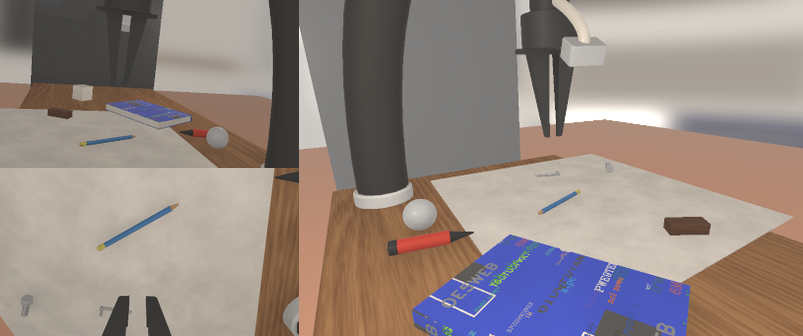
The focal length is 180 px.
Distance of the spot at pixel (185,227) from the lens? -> 23.0 centimetres.
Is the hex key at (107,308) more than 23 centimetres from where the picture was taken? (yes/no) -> Yes.
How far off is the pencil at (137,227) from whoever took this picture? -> 22.1 centimetres.
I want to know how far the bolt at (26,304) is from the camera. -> 27.2 centimetres.
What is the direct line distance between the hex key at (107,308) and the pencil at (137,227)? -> 15.3 centimetres.
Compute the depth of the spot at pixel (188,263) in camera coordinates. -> 25.7 centimetres.
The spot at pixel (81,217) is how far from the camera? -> 22.1 centimetres.
